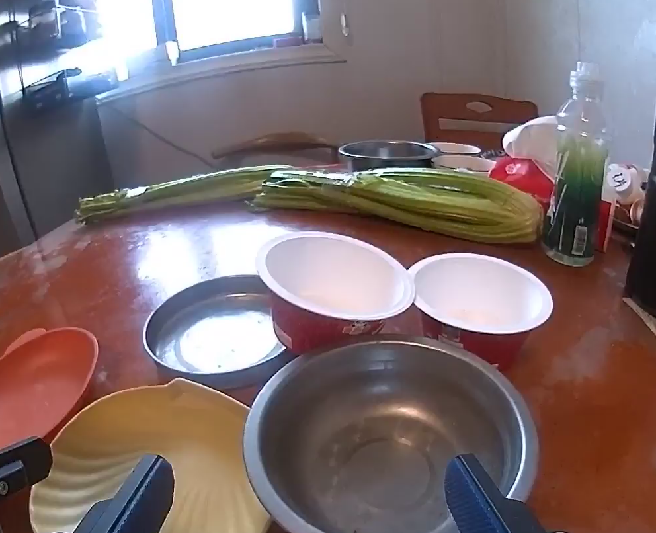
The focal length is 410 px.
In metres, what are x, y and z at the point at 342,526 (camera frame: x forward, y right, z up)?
(0.173, 0.009, -0.129)

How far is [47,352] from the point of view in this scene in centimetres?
29.4

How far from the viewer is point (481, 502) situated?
3.24 inches

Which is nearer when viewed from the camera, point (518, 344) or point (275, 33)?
point (518, 344)

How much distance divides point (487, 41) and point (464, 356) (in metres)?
1.532

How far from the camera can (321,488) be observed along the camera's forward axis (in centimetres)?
19.5

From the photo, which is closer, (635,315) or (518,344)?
(518,344)

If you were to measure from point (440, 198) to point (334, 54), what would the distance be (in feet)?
3.618

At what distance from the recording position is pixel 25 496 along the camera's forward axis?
0.180m

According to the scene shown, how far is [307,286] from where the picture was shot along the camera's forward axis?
12.17 inches

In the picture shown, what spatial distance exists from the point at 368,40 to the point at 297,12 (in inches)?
11.10

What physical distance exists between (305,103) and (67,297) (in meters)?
1.183

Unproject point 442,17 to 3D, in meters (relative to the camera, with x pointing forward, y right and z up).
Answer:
(1.272, 0.420, 0.947)

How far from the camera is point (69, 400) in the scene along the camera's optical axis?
0.845 ft

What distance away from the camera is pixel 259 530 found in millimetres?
151

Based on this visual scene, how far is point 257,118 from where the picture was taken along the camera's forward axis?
4.635 ft

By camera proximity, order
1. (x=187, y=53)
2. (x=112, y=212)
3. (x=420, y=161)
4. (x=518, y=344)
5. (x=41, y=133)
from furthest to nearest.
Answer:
(x=187, y=53)
(x=41, y=133)
(x=112, y=212)
(x=420, y=161)
(x=518, y=344)

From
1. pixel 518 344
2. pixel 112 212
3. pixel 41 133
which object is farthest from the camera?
pixel 41 133

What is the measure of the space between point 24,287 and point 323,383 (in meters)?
0.493

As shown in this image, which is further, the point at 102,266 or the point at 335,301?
the point at 102,266

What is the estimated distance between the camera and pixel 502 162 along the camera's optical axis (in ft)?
1.708

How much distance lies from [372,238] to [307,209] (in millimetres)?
140

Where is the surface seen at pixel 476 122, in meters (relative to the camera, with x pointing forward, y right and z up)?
(1.252, 0.490, 0.500)
